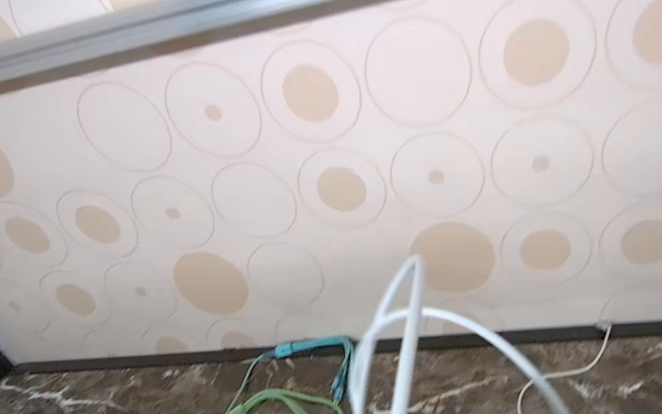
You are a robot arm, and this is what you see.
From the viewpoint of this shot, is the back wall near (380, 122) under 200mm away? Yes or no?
no
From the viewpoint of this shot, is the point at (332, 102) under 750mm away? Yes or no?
yes
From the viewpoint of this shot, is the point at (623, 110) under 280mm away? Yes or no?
no
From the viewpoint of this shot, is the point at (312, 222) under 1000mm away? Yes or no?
yes
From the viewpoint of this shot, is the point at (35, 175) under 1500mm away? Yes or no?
yes
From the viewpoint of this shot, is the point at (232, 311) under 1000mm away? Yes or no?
yes
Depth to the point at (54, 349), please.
Depth: 842mm.
